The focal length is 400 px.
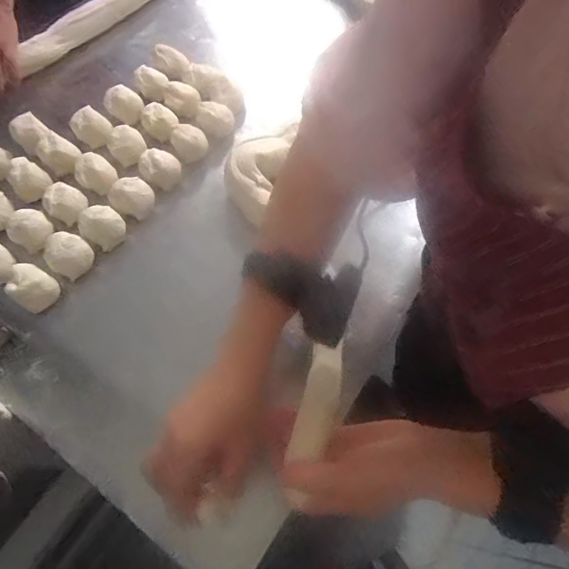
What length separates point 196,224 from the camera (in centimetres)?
52.8

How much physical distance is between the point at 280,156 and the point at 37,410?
1.332ft

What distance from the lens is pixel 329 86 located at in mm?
272

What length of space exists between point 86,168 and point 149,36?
38.5 cm

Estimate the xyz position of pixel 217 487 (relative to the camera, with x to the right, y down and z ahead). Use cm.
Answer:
(-5.7, 17.3, 34.3)

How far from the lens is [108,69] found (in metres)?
0.717

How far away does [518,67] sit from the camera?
0.181 m

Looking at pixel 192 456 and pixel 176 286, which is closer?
pixel 192 456

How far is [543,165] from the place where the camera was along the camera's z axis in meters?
0.182

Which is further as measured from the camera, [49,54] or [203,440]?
[49,54]

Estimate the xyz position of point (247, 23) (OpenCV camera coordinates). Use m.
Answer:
(-0.091, -0.637, 0.985)

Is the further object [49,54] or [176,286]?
[49,54]

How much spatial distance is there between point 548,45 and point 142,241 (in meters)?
0.444

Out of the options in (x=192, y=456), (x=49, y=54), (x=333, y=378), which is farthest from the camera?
(x=49, y=54)

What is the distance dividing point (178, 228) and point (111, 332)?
153 millimetres

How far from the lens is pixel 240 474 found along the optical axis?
351 mm

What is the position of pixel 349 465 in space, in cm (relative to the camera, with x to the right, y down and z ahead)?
(4.9, 13.5, 30.0)

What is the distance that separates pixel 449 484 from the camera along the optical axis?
0.941ft

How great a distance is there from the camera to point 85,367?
467 mm

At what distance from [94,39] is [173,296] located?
1.696 ft

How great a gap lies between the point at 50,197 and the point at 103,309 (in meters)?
0.153

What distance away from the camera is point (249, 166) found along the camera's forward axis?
0.502 metres

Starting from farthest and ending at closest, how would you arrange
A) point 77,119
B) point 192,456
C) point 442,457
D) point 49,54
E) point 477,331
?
point 49,54
point 77,119
point 192,456
point 442,457
point 477,331
